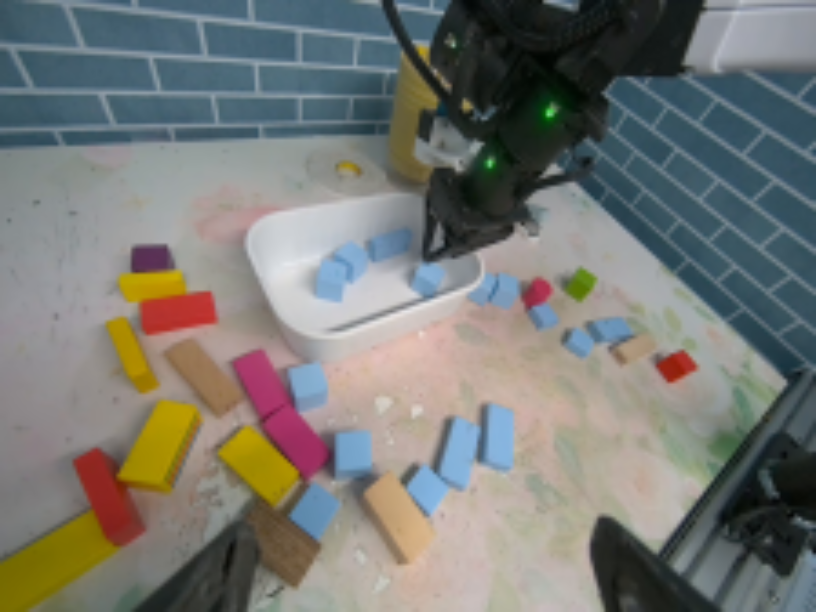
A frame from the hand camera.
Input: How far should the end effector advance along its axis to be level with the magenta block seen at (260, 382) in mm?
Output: Around 195 mm
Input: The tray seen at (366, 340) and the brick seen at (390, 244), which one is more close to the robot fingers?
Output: The tray
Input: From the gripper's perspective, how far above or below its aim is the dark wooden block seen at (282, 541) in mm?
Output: Down by 153 mm
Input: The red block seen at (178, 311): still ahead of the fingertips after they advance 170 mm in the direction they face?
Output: Yes
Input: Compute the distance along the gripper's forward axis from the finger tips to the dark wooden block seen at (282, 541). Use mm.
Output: Around 95 mm
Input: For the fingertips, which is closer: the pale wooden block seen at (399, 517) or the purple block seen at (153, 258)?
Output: The pale wooden block
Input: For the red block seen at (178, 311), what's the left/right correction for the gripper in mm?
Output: Left by 230 mm
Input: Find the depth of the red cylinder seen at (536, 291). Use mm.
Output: Around 459 mm
